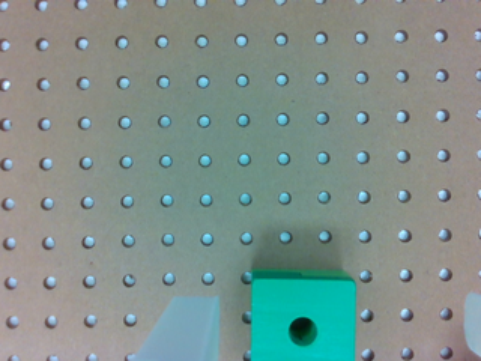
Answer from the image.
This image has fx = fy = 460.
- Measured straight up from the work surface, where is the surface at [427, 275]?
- 0.0 inches.
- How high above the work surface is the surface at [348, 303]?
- 1.2 inches.
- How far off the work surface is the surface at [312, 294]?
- 1.2 inches.
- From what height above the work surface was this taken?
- 11.8 inches.
